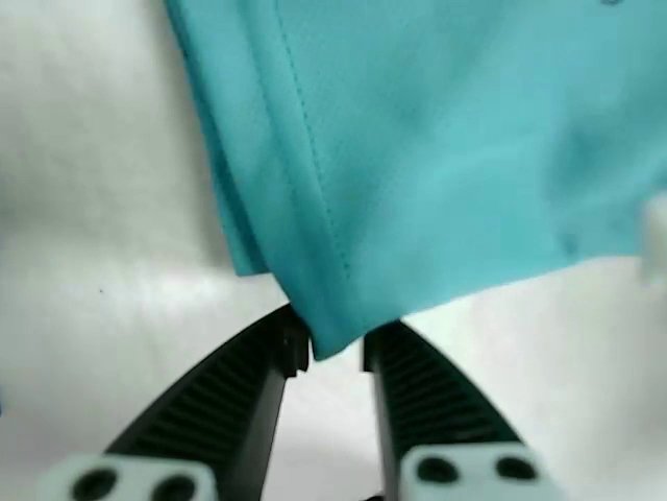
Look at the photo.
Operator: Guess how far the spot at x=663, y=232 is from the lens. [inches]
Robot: It's about 5.6 in away.
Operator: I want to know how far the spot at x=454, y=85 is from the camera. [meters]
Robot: Around 0.124 m.
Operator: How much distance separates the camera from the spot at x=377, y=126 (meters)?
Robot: About 0.127 m.
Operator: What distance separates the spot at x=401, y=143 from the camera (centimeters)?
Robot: It's roughly 12.9 cm from the lens.
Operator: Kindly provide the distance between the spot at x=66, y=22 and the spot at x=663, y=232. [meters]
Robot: About 0.169 m.
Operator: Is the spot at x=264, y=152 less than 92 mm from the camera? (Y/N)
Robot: N
